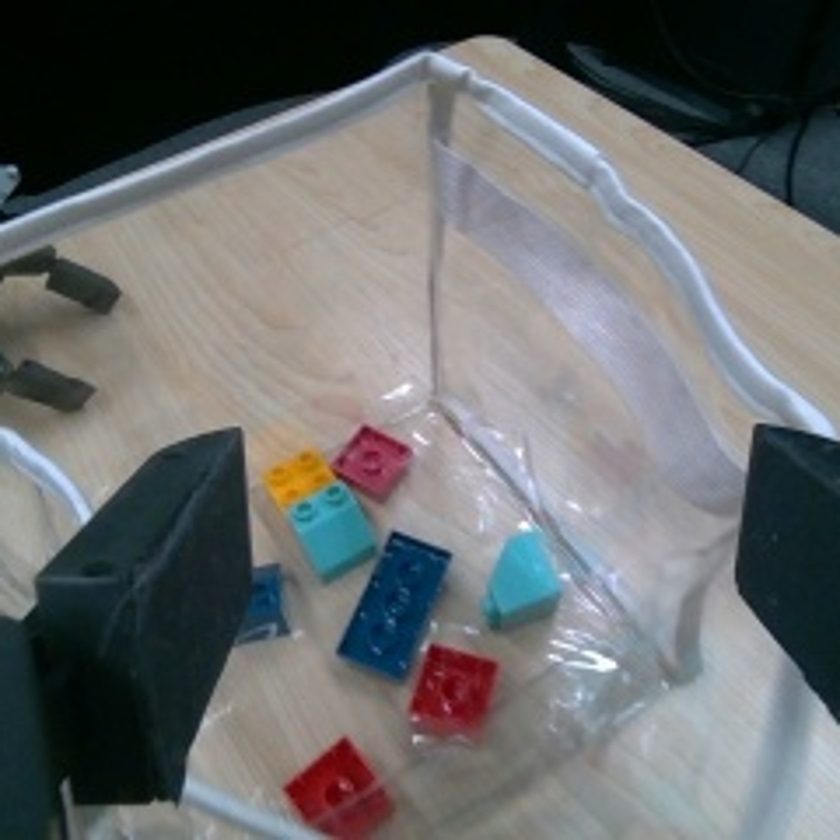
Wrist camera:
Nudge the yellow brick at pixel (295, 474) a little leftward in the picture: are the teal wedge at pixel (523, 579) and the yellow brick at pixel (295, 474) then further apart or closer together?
Further apart.
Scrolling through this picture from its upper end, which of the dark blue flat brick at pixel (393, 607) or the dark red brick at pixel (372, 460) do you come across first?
The dark red brick.
